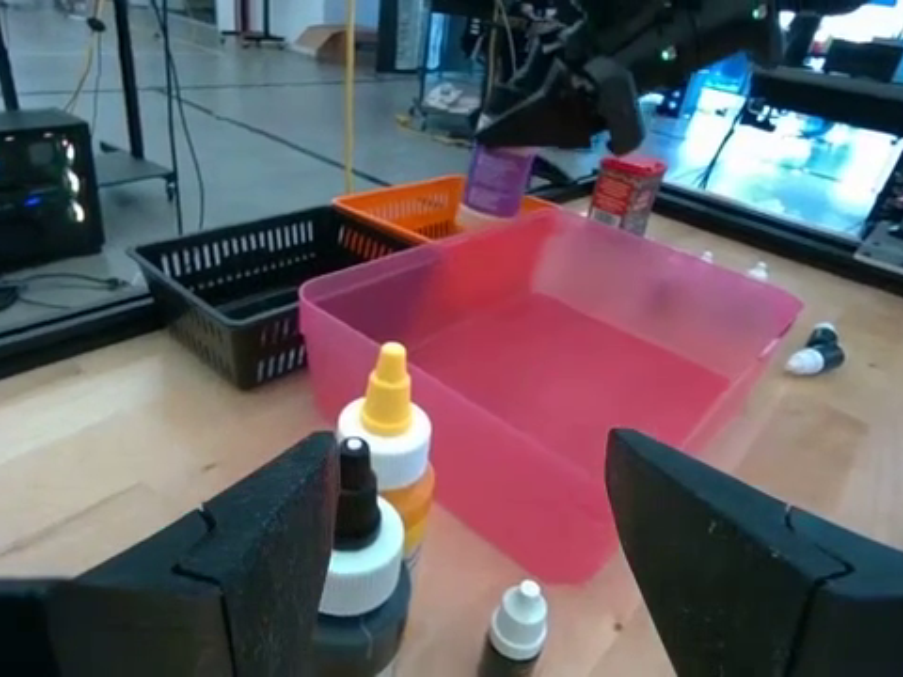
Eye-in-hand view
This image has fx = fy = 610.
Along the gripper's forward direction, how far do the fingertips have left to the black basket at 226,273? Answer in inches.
11.6 in.
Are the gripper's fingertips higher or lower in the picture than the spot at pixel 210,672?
Higher.
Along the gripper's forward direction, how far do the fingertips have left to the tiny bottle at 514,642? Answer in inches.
2.1 in.
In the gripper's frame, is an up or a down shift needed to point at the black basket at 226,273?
Down.
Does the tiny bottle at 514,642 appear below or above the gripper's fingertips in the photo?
Below.
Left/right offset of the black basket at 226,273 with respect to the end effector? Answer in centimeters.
13.4 cm left.
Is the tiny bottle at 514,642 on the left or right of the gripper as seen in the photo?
Right.
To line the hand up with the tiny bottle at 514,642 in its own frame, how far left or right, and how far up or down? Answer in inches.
0.9 in right, 4.0 in down.
